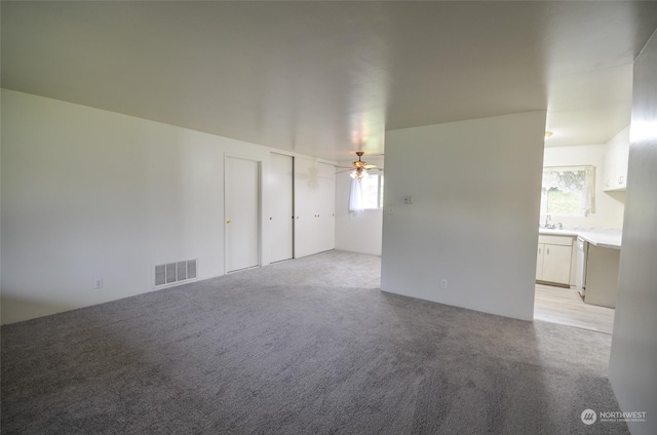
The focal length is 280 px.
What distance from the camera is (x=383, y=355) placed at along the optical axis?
8.23 ft

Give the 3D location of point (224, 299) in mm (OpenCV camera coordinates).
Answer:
(-1423, 1114, 3857)

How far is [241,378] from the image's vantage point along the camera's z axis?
2.17 metres

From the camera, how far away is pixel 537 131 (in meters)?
3.14

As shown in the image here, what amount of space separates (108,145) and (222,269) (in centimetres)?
248

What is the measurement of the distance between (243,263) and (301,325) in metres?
2.77

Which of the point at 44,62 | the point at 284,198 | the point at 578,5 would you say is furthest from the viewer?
the point at 284,198

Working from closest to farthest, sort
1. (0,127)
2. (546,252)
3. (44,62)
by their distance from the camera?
(44,62) < (0,127) < (546,252)

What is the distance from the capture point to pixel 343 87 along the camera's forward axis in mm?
2584

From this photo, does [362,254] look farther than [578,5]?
Yes

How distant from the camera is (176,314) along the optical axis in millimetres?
3320

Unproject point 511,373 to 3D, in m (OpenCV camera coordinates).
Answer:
(1.46, 1.25, 2.25)

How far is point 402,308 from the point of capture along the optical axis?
11.9 ft

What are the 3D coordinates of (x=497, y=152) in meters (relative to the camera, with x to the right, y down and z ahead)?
(2.01, -0.77, 3.36)

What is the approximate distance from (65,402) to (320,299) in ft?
8.61

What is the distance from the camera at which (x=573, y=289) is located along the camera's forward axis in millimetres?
4438

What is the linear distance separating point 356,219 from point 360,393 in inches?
216

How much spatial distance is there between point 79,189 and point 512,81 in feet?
15.3

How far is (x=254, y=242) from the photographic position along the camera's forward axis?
5691mm

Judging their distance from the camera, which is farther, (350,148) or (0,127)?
(350,148)

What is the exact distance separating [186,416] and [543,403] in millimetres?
2367

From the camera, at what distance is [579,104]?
2873 mm

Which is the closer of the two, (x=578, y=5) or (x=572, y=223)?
(x=578, y=5)
